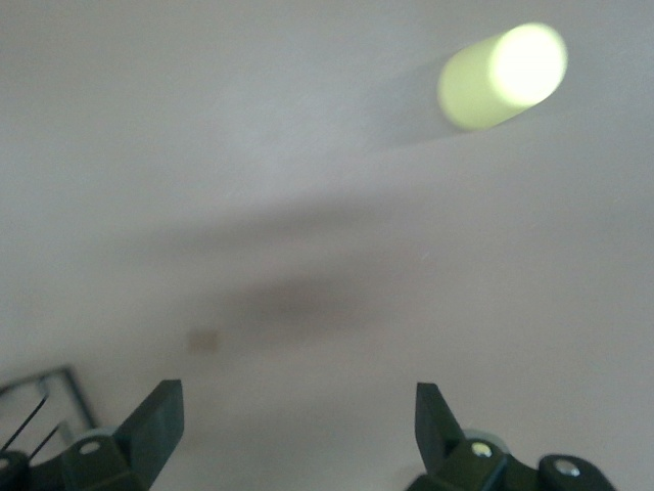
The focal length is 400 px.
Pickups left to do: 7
Which one's nearer, the surface at 540,198 or the point at 503,77? Answer in a sentence. -> The point at 503,77 is nearer the lens.
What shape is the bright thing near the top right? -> It is shaped like a short cylinder with a rounded end.
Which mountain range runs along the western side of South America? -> The Andes run along the western side of South America.
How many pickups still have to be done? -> There are 7 pickups left to do.
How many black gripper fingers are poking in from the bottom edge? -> Two
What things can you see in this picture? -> Glowing yellow-green object, dark barred frame, black gripper fingers
distance from camera to the surface at 121,435? A rough figure will do. Tell me briefly. -> Maybe 115mm.
